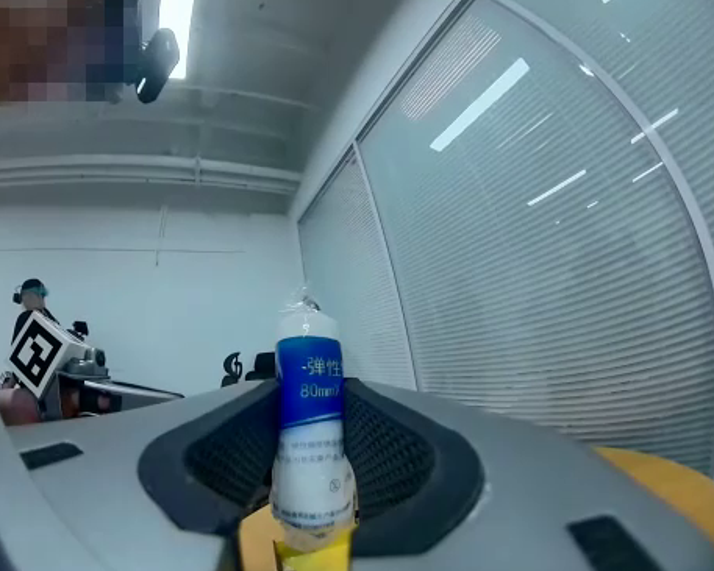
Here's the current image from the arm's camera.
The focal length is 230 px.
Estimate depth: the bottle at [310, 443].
~96 millimetres
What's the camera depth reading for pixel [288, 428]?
~97 millimetres
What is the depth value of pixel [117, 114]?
~1180 millimetres
